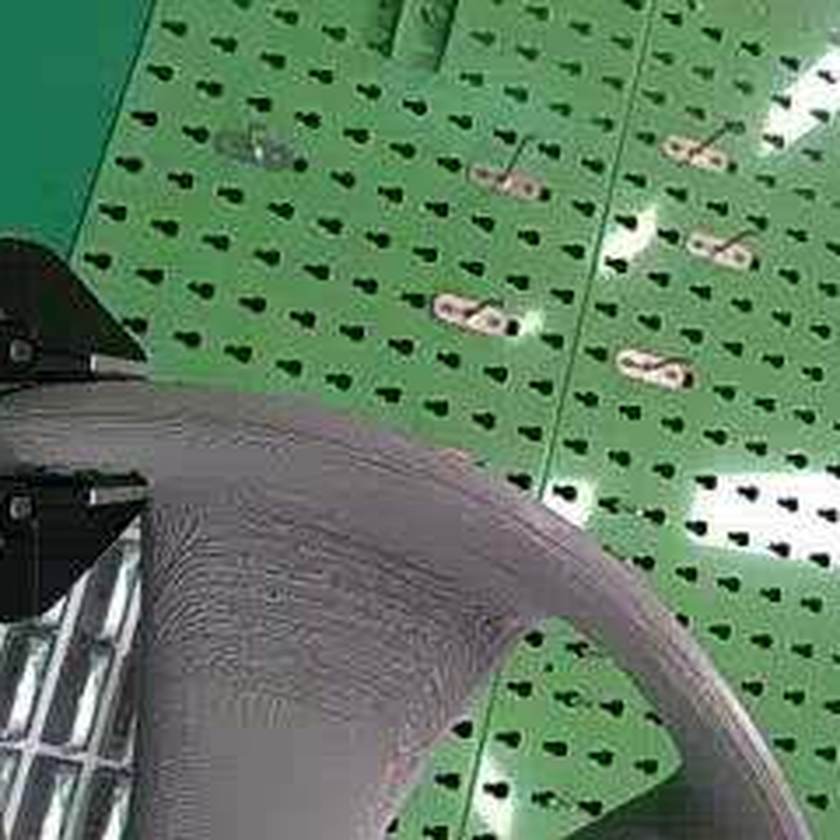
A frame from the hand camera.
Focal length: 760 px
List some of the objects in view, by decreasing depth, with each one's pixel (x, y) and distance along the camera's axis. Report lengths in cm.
- metal pegboard hook: [666, 372]; 78.8 cm
- metal pegboard hook: [477, 316]; 75.9 cm
- metal pegboard hook: [250, 145]; 73.5 cm

